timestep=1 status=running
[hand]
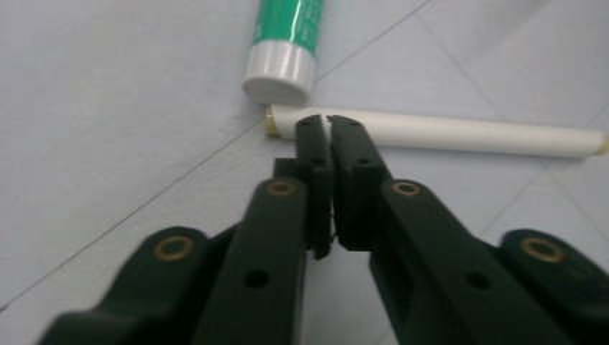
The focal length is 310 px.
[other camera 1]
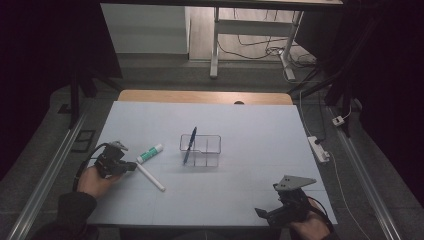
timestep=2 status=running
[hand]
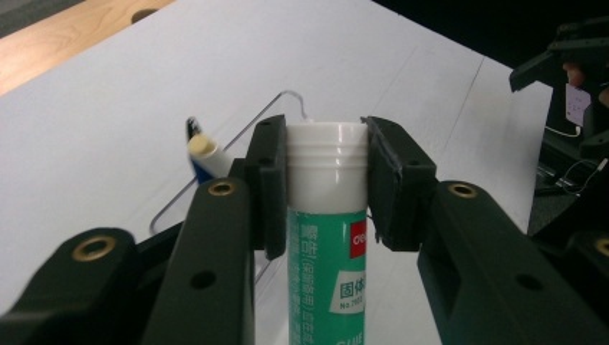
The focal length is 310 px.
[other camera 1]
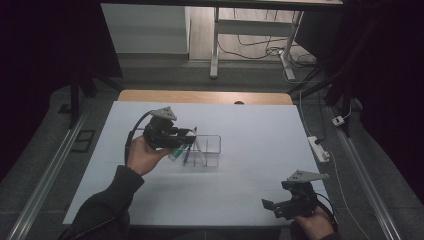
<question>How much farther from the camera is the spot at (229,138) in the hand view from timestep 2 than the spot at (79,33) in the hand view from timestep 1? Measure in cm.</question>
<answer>19.5 centimetres</answer>
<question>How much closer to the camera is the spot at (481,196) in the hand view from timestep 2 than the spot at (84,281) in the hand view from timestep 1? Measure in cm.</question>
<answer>2.9 centimetres</answer>
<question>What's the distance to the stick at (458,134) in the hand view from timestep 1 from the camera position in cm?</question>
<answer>approx. 12.8 centimetres</answer>
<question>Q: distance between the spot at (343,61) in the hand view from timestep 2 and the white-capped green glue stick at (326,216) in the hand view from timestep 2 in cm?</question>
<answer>approx. 35.1 centimetres</answer>
